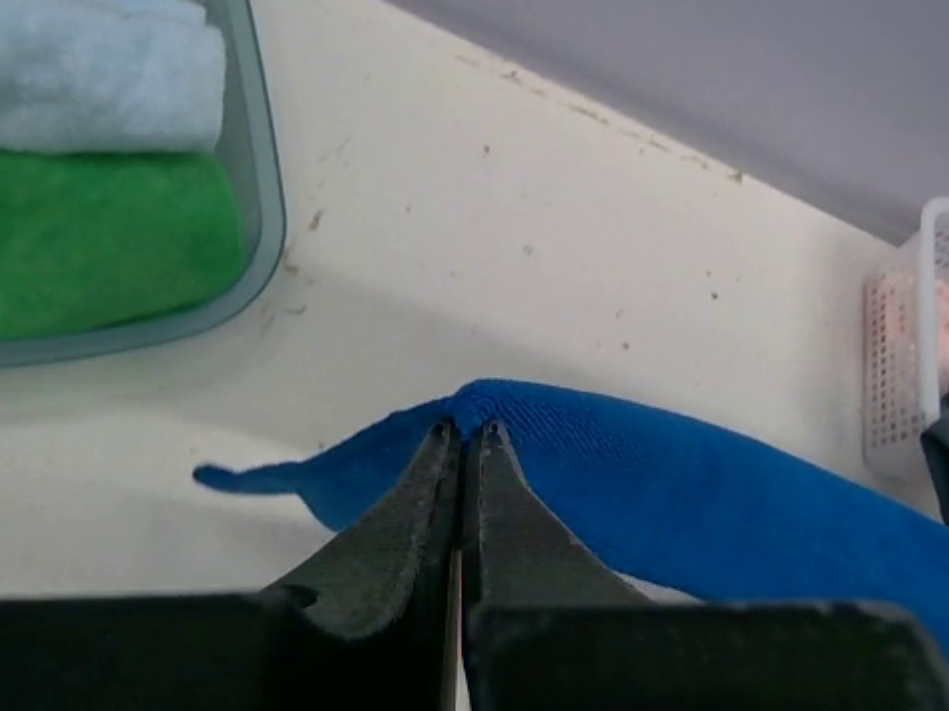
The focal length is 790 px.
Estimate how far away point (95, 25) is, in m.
0.382
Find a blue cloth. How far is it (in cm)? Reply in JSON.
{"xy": [685, 505], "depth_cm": 25.4}
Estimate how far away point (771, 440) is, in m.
0.654
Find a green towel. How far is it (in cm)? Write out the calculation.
Pixel: (19, 246)
Edges: (66, 155), (66, 332)
Size in pixels = 332 - 155 = 177 px
Actual size ~ 9.4 cm
Depth = focal length * actual size / size in pixels = 790 * 9.4 / 177 = 42.0 cm
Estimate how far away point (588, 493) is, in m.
0.243
